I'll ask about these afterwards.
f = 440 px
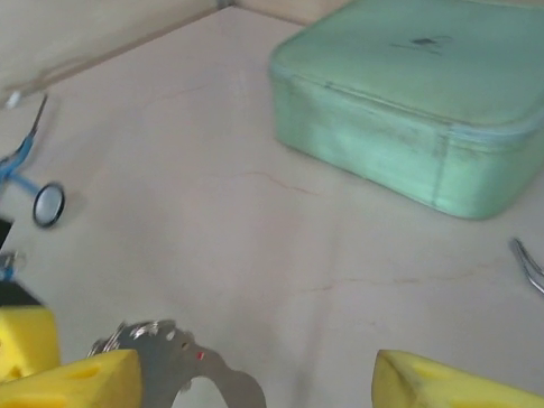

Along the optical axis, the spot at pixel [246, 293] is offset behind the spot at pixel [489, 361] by 5.7 centimetres.
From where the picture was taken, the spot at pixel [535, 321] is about 30.6 centimetres away.
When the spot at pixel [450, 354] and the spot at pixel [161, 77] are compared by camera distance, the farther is the spot at pixel [161, 77].
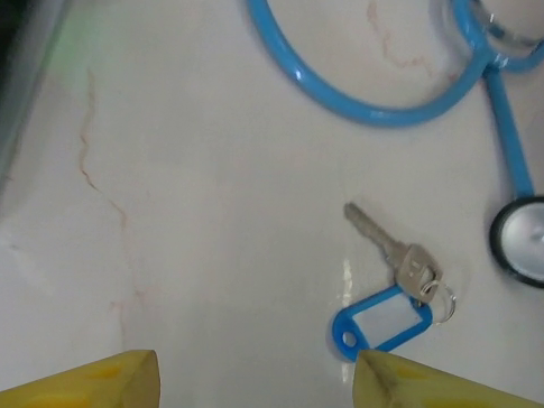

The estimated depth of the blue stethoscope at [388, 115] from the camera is 20.9 centimetres.
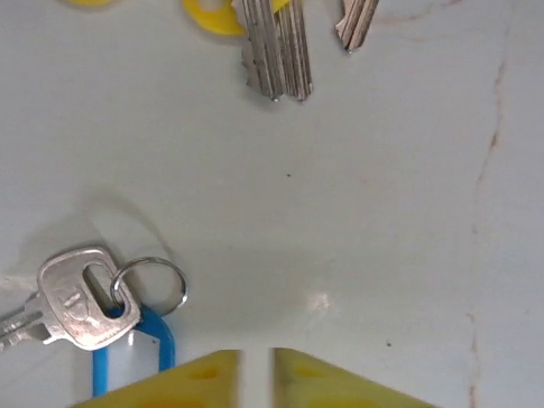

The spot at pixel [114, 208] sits 10.3 centimetres from the camera.
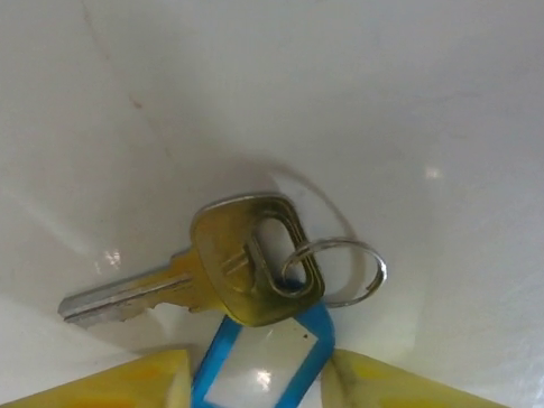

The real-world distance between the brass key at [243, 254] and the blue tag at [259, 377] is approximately 3.1 centimetres.
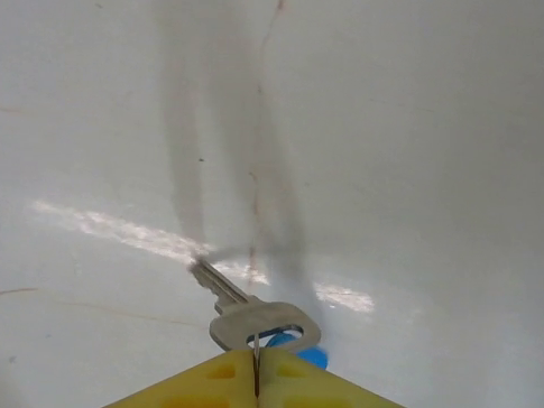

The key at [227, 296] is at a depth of 14.3 centimetres.
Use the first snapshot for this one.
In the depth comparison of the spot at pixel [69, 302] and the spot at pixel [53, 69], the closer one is the spot at pixel [69, 302].
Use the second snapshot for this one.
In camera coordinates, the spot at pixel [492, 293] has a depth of 20.7 centimetres.
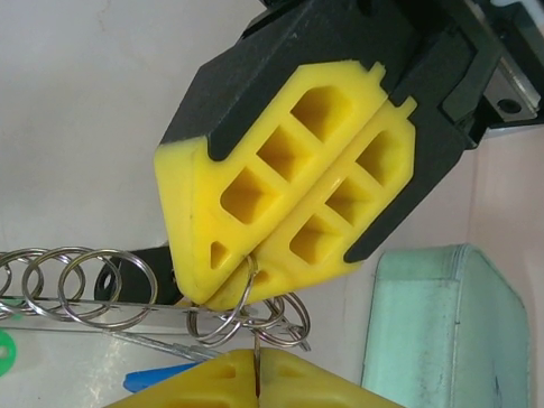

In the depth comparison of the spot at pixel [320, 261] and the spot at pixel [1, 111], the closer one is the spot at pixel [320, 261].
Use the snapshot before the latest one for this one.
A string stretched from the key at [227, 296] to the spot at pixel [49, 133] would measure 7.6 centimetres.
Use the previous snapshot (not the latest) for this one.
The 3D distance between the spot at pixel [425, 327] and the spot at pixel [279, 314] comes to 4.7 centimetres.
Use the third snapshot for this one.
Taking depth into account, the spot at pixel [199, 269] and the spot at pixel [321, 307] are 3.4 centimetres apart.
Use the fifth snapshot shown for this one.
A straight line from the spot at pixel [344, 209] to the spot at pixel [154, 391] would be 8.0 centimetres long.
